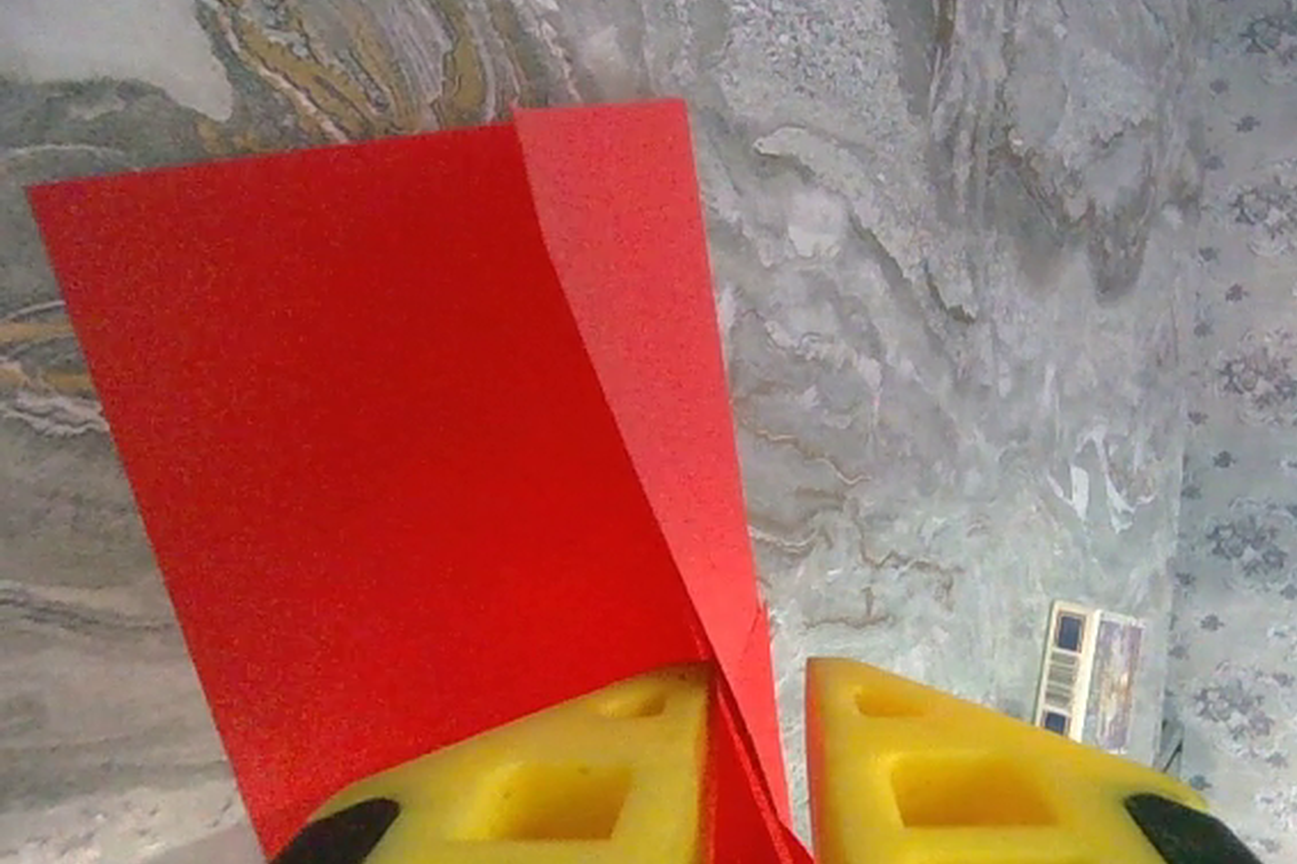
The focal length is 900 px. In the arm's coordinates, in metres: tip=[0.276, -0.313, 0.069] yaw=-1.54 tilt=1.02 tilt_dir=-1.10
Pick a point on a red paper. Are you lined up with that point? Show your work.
Red paper: at (429, 461)
Where the gripper would land if lowered straight down: (525, 637)
Offset right in the picture ≈ -0.010 m
Offset up in the picture ≈ 0.023 m
Picture right, in the arm's axes = (cos(yaw), sin(yaw)) = (cos(-1.54), sin(-1.54)) = (0.031, -1.000)
Picture up, in the arm's axes = (-sin(yaw), cos(yaw)) = (1.000, 0.031)
Move = offset right × picture right + offset up × picture up = -0.010 × (0.031, -1.000) + 0.023 × (1.000, 0.031) = (0.023, 0.011) m
Goal = tip + move = (0.276, -0.313) + (0.023, 0.011) = (0.299, -0.302) m
Distance to move = √(0.023² + 0.011²) = 0.025 m
Lined up (within 0.02 m)? 0.025 ≥ 0.02, so no
